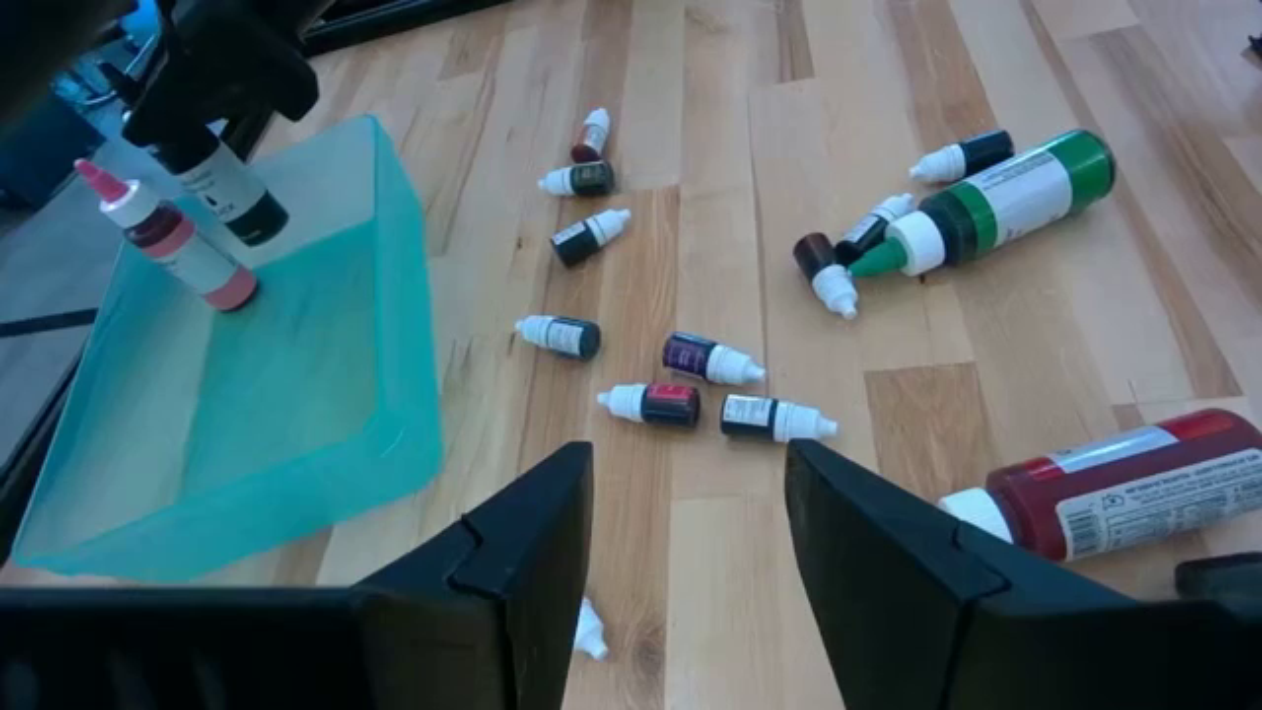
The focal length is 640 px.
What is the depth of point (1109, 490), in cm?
20.5
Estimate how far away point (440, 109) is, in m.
0.520
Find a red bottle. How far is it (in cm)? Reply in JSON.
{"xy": [1101, 496], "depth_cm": 20.5}
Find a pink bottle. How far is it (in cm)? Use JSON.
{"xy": [160, 229], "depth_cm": 38.7}
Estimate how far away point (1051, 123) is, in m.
0.336
